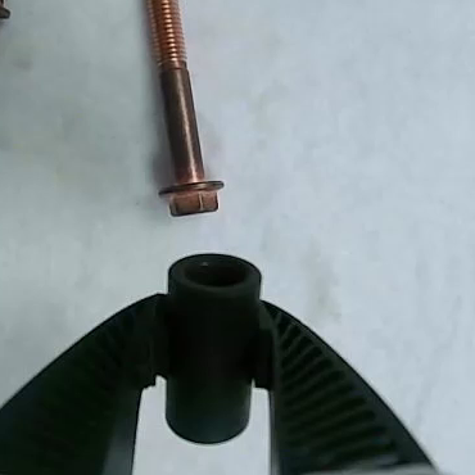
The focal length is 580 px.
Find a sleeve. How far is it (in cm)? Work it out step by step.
Location: (212, 375)
Opposite edges: (216, 254), (216, 443)
Size in pixels = 443 − 254 = 189 px
Physical size ≈ 4.5 cm
Distance from the camera = focal length × physical size ÷ size in pixels = 580 × 4.5 ÷ 189 = 13.8 cm
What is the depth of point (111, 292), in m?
0.192
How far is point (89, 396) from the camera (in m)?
0.099
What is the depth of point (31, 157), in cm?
18.7
